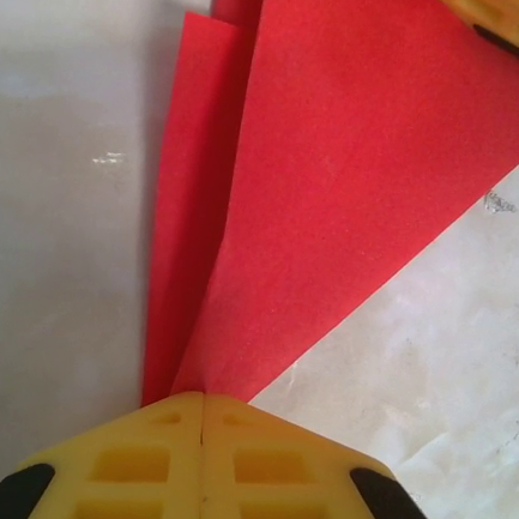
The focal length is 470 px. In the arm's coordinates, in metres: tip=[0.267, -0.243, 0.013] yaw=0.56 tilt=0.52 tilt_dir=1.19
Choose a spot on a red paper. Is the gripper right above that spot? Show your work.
Red paper: pixel (216, 49)
Where the gripper would land: (197, 410)
Gap right in the picture ~ 0.002 m
Gap up in the picture ~ 0.071 m
Picture right, in the arm's axes = (cos(yaw), sin(yaw)) = (cos(0.56), sin(0.56)) = (0.847, 0.531)
Picture up, in the arm's axes = (-sin(yaw), cos(yaw)) = (-0.531, 0.847)
Move = gap right * picture right + gap up * picture up = 0.002 * (0.847, 0.531) + 0.071 * (-0.531, 0.847) = (-0.036, 0.061) m
New position = tip + move = (0.267, -0.243) + (-0.036, 0.061) = (0.231, -0.182) m
Distance to move = sqrt((-0.036)**2 + 0.061**2) = 0.071 m
Lined up (within 0.02 m)? 0.071 >= 0.02, so no
